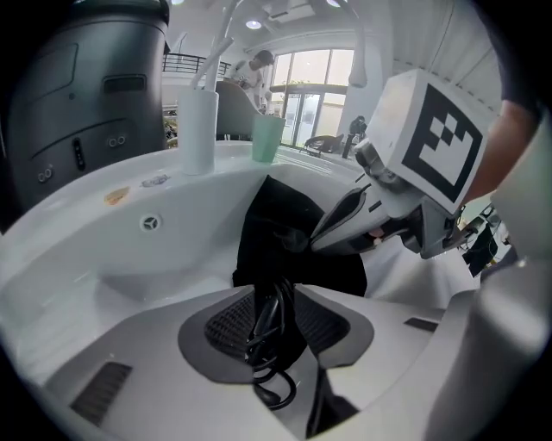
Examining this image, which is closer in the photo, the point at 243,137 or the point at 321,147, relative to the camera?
the point at 243,137

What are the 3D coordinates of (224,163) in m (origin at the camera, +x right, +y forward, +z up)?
(-0.088, 0.212, 0.105)

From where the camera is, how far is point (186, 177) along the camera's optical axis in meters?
0.155

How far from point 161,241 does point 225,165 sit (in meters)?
0.152

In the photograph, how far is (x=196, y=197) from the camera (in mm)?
160

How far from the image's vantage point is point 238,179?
20.4cm

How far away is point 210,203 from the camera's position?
181mm

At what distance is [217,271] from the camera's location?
21.0cm

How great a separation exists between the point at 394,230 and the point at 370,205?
0.029m

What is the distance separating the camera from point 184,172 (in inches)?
6.20

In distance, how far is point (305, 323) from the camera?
9.2 cm

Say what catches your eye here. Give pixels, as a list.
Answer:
- coiled black cord [272,340]

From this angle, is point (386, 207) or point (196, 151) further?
point (196, 151)

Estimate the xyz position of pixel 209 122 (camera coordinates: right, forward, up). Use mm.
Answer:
(-83, 133, 128)

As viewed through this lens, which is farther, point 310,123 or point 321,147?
point 310,123

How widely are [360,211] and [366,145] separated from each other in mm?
62

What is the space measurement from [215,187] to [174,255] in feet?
0.375

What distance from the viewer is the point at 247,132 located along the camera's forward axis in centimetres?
64.0
